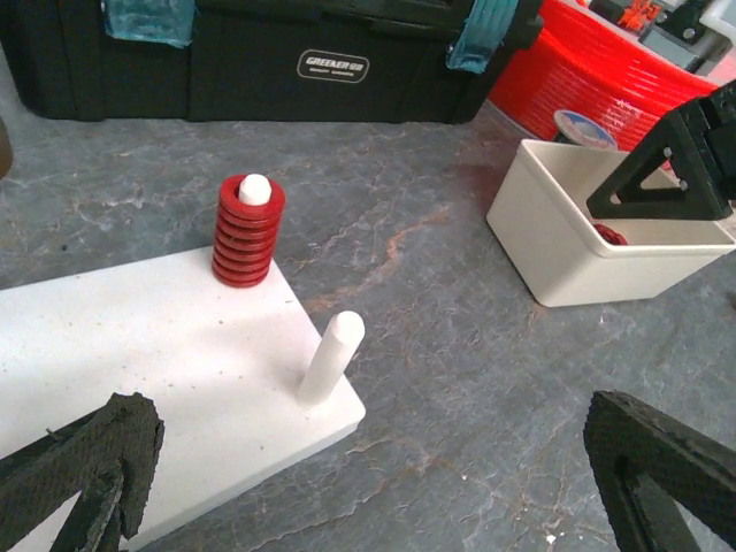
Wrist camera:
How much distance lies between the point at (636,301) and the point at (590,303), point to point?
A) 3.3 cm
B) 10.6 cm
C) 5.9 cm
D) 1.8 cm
C)
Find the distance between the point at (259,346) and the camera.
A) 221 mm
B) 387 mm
A)
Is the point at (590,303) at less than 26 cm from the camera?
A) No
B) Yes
A)
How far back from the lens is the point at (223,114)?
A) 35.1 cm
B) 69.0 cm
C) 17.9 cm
A)
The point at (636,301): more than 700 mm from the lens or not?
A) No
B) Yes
A)
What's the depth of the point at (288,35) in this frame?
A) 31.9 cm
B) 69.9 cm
A)
